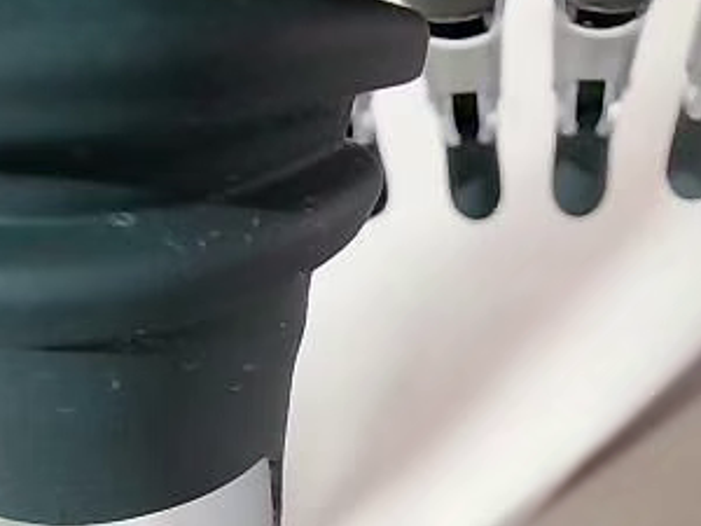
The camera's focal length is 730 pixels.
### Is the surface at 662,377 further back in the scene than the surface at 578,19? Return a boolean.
True

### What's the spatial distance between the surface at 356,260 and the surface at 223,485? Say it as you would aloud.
Twenty-two centimetres

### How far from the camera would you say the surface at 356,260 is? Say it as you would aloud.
Twenty-eight centimetres

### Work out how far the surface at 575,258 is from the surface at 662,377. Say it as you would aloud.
Nine centimetres

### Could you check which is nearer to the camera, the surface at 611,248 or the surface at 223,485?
The surface at 223,485

